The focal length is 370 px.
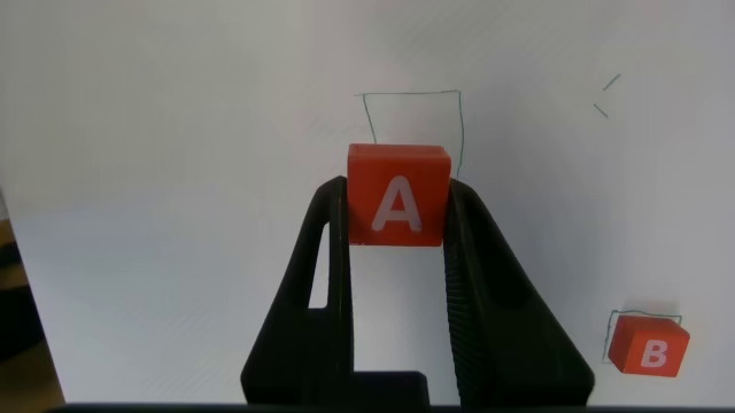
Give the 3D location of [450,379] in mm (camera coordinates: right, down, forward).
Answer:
(57, 110, 233)

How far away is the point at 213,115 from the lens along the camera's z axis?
0.196 metres

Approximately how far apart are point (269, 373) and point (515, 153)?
168mm

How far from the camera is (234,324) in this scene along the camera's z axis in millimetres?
231

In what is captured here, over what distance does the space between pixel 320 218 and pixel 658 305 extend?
0.218 meters

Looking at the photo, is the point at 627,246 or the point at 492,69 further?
the point at 627,246

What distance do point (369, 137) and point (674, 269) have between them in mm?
185

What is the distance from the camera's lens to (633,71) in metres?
0.178

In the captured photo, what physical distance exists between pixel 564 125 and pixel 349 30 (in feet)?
0.386

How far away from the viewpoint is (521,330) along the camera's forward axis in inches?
2.86

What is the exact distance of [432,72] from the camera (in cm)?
18.3

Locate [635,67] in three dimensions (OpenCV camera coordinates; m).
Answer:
(0.133, -0.067, 0.177)

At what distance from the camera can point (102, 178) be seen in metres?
0.210

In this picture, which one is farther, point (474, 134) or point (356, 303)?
point (356, 303)

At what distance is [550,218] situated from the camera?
20.1 centimetres

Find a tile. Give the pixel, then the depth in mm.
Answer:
(395, 212), 113 mm

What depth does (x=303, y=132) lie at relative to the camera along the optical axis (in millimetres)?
196

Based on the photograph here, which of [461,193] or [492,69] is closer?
[461,193]
